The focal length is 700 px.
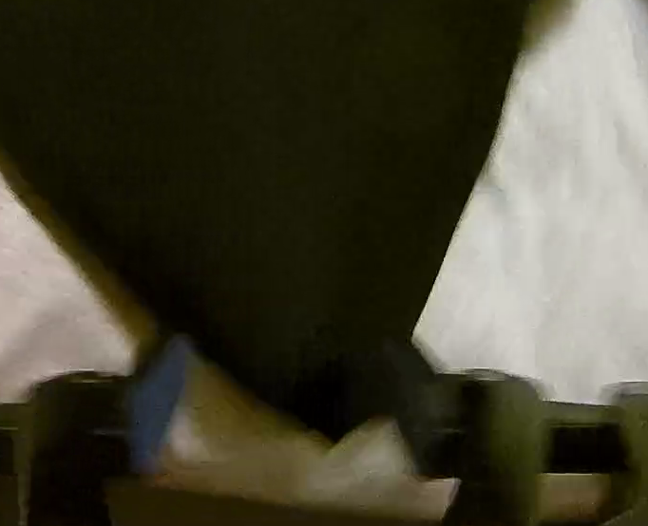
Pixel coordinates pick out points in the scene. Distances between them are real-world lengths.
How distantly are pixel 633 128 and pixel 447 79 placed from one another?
12.6 centimetres

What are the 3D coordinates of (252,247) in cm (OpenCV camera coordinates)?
(-2.5, -0.5, 24.6)

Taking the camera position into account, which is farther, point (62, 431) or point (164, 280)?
point (164, 280)

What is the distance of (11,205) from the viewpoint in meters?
0.229

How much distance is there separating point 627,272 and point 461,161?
4.52 inches

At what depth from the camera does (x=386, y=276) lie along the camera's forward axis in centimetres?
26.8

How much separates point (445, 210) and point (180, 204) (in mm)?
107

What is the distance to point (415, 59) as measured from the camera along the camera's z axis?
28.5cm

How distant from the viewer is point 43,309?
233 mm

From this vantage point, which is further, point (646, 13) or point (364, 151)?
point (646, 13)

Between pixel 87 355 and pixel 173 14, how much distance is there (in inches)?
5.06

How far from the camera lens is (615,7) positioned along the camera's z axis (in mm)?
365

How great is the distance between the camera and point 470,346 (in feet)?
0.978

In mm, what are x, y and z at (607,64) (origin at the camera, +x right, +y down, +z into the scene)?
(157, -104, 353)

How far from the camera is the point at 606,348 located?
0.318 meters

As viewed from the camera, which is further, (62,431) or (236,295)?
(236,295)

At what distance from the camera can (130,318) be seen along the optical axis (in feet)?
0.803

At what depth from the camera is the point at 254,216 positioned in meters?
0.246

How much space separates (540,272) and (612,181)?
0.230ft

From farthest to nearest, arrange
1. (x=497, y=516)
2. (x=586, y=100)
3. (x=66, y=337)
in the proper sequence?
(x=586, y=100), (x=66, y=337), (x=497, y=516)

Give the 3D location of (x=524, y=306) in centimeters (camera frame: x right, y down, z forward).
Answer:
(9.1, 2.1, 31.0)

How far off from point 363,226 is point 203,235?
61 millimetres

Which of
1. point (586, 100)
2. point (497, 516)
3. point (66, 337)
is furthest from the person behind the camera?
point (586, 100)
